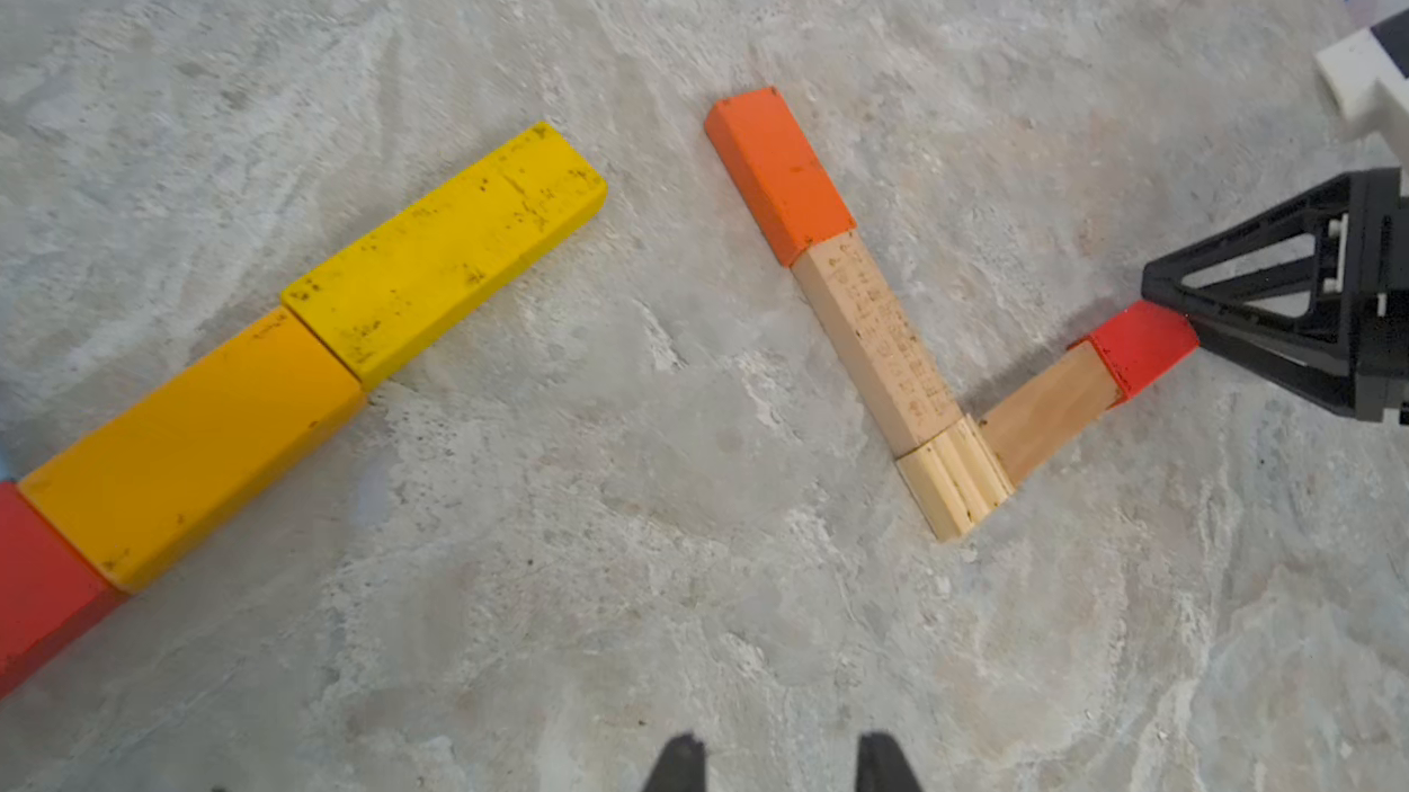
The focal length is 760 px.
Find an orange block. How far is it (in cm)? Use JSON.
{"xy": [773, 165], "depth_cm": 27.2}
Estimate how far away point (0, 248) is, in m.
0.182
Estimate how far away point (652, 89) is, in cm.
28.1
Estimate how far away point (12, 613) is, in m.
0.149
